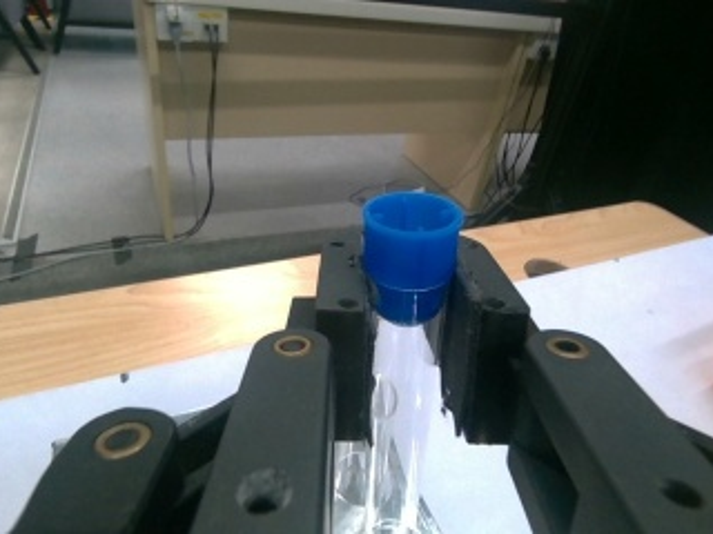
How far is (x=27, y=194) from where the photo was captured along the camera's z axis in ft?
5.466

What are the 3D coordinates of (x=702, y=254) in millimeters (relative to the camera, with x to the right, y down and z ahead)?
(327, -12, 457)

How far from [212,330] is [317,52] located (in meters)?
1.248

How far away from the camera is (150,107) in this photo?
131.2 centimetres

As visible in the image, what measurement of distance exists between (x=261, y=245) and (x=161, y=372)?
1.345 meters

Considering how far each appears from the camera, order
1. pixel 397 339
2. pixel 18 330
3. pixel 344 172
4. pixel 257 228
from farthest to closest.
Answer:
pixel 344 172, pixel 257 228, pixel 18 330, pixel 397 339

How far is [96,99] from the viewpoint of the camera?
2.504 metres

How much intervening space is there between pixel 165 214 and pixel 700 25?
4.877 ft

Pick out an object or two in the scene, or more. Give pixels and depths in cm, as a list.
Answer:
- pale wooden desk (321, 67): 141.5 cm
- blue cap (413, 252): 9.0 cm

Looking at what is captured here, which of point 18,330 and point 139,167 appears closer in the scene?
point 18,330

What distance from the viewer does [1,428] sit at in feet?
0.732

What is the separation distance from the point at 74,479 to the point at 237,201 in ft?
5.958

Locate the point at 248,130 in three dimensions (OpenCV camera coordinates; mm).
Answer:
(-323, -409, 1438)

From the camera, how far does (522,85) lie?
1667 millimetres

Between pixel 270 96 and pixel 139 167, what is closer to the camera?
pixel 270 96

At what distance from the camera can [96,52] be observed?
127.18 inches

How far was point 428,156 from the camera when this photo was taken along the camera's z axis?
6.973ft

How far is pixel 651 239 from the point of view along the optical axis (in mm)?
513
